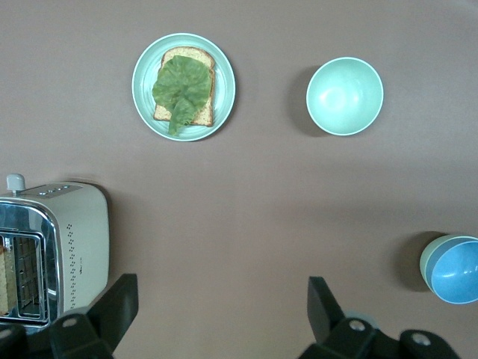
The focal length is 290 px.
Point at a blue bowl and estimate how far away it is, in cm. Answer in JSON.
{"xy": [449, 261], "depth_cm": 58.9}
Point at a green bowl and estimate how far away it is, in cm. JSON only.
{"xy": [346, 89], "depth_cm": 54.8}
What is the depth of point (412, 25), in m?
0.535
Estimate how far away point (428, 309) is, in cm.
62.6
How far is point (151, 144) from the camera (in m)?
0.596
